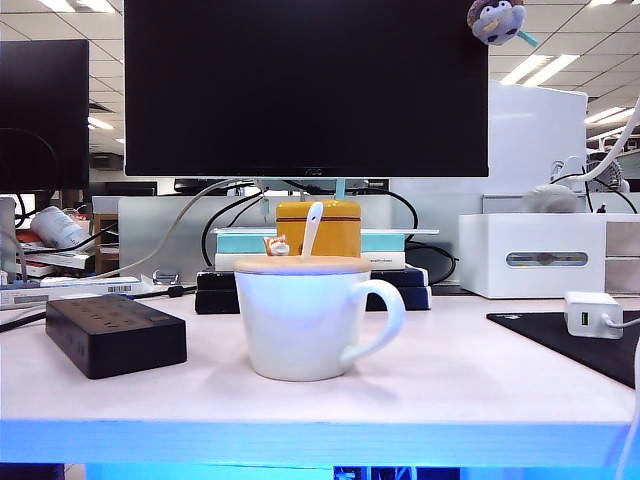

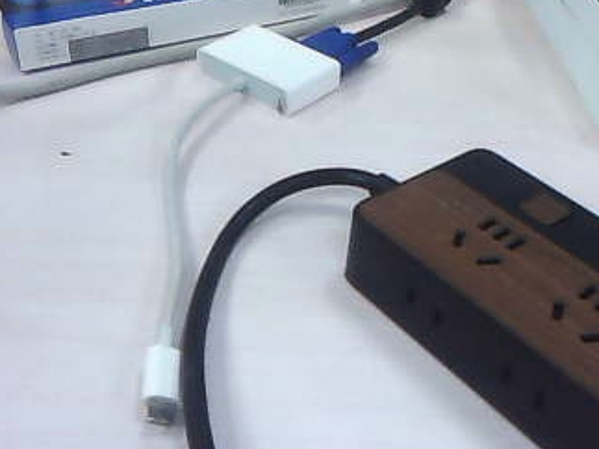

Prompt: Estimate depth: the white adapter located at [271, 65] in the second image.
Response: 405 mm

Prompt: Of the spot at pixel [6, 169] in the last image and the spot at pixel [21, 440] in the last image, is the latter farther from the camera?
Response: no

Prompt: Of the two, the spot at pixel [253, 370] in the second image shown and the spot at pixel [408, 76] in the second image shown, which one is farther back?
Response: the spot at pixel [408, 76] in the second image shown

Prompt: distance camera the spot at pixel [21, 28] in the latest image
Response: 412 mm

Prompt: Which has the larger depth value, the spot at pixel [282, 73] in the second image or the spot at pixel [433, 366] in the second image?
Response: the spot at pixel [282, 73] in the second image

